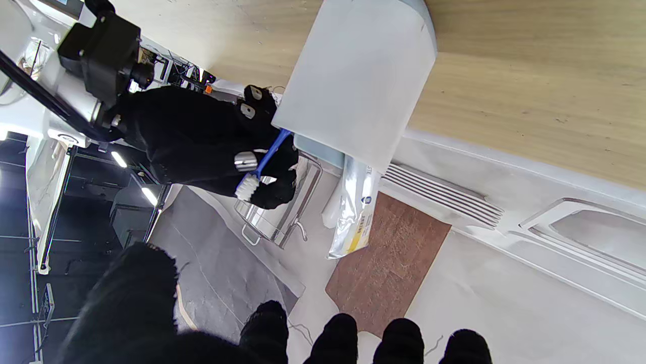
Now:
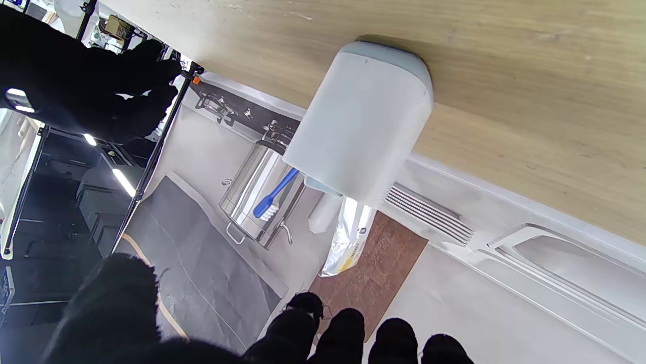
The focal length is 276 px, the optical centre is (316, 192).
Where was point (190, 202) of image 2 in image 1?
[207, 207]
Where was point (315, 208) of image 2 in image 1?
[328, 202]
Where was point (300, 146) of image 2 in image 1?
[291, 105]
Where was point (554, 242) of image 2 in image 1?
[599, 216]
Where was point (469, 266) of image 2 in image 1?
[500, 251]
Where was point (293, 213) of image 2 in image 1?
[306, 209]
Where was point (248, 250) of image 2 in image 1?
[264, 251]
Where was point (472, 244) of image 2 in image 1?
[501, 226]
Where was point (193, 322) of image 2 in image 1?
[213, 326]
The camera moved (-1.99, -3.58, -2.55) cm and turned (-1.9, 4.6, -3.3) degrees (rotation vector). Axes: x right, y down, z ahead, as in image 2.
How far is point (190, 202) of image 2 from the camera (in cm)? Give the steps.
In image 1: (207, 207)
Lens distortion: small
Without the rotation = (207, 207) rotated by (1.9, -4.6, 3.3) degrees = (180, 191)
Shift in y = 191 - 202 = -11 px
Pixels from centre = 191 - 192 = -1 px
Depth = (focal length × move down - pixels from centre × move ahead) / shift = (276 × (-3.58) - (-1) × (-2.55)) / (-11) = (-988.08 - 2.55) / (-11) = -990.63 / (-11) = 90.1 cm
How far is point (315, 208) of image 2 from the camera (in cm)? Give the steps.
In image 1: (328, 202)
Lens distortion: small
Without the rotation = (328, 202) rotated by (1.9, -4.6, 3.3) degrees = (306, 193)
Shift in y = 193 - 208 = -15 px
Pixels from centre = 193 - 192 = 1 px
Depth = (focal length × move down - pixels from centre × move ahead) / shift = (276 × (-3.58) - 1 × (-2.55)) / (-15) = (-988.08 - (-2.55)) / (-15) = -985.53 / (-15) = 65.7 cm
